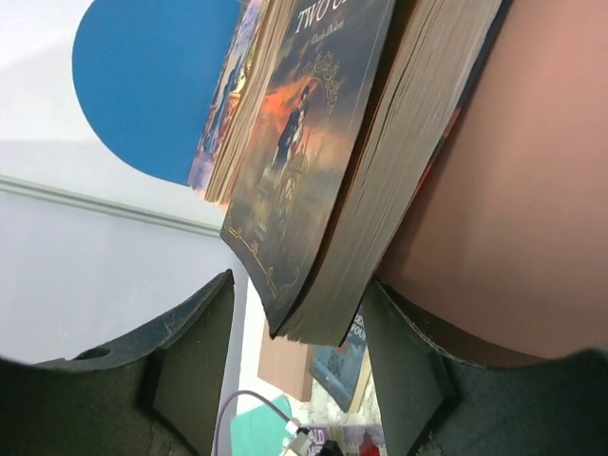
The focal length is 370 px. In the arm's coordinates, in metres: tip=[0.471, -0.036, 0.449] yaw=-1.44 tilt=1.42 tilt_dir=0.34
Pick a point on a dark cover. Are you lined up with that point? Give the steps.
Dark cover: at (309, 119)
Spot straight below the gripper: (297, 280)
Error right in the picture: about 0.014 m
Error up in the picture: about 0.071 m
Picture right, in the arm's axes = (cos(yaw), sin(yaw)) = (cos(-1.44), sin(-1.44)) = (0.130, -0.991)
Picture up, in the arm's axes = (-sin(yaw), cos(yaw)) = (0.991, 0.130)
Move = error right * picture right + error up * picture up = 0.014 * (0.130, -0.991) + 0.071 * (0.991, 0.130) = (0.072, -0.005) m
Target = tip + move = (0.471, -0.036) + (0.072, -0.005) = (0.543, -0.041) m
Distance to move = sqrt(0.072^2 + (-0.005)^2) = 0.072 m
Lined up (within 0.02 m)? 0.072 >= 0.02, so no
